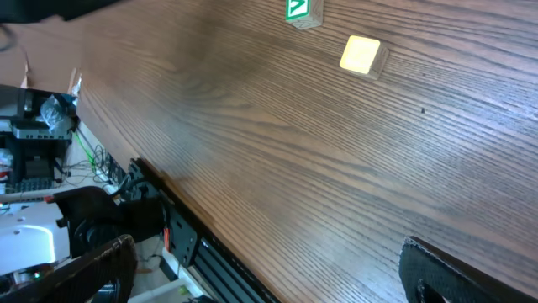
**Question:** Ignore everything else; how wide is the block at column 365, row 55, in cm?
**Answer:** 3.8

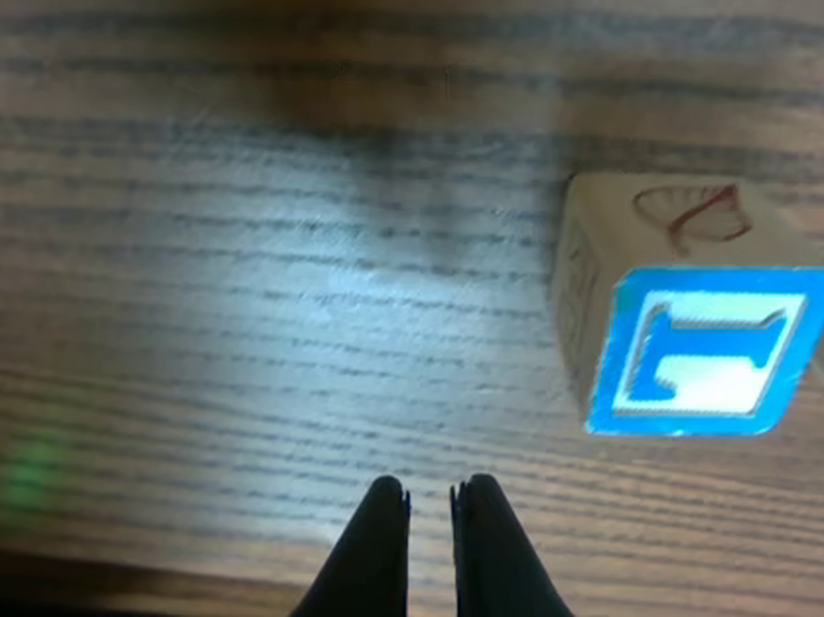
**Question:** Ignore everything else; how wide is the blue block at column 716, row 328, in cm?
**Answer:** 2.9

